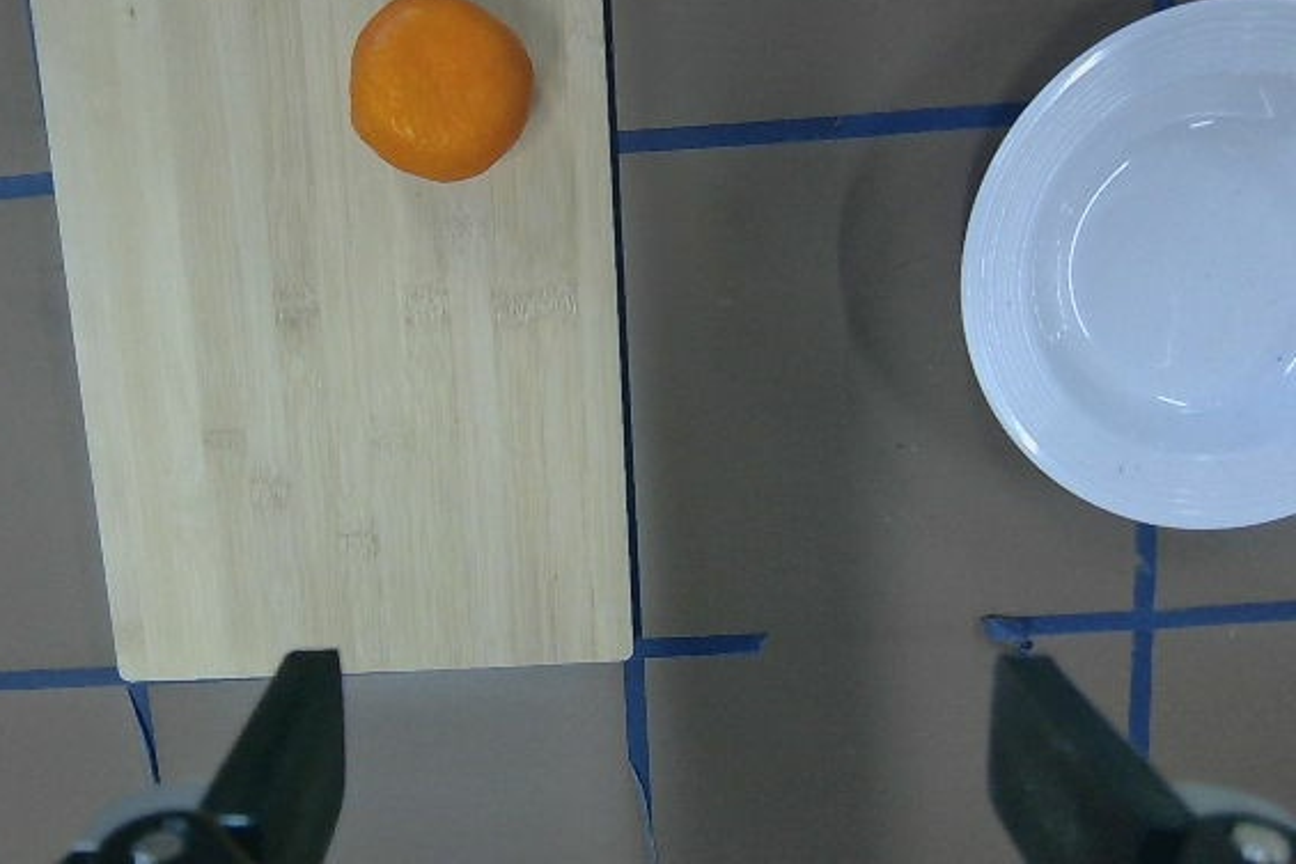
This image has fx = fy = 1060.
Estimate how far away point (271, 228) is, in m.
0.463
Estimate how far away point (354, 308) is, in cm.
46.8
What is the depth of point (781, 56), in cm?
46.0
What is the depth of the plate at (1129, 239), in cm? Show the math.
True size ~ 20.6 cm
Edge pixels: (1128, 28), (1128, 516)
Apparent size = 516 - 28 = 488 px
Distance from the camera = focal length * true size / apparent size = 1060 * 20.6 / 488 = 44.7 cm
